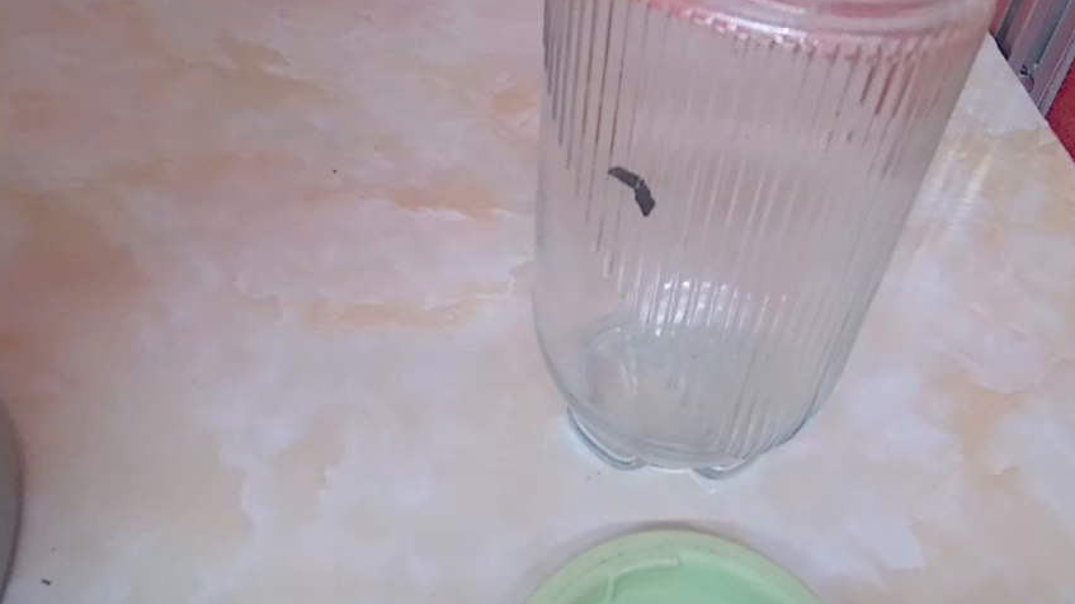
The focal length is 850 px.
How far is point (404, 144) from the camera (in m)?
0.30
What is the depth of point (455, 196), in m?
0.29
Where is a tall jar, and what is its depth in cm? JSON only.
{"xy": [715, 66], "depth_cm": 13.7}
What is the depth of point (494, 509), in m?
0.21
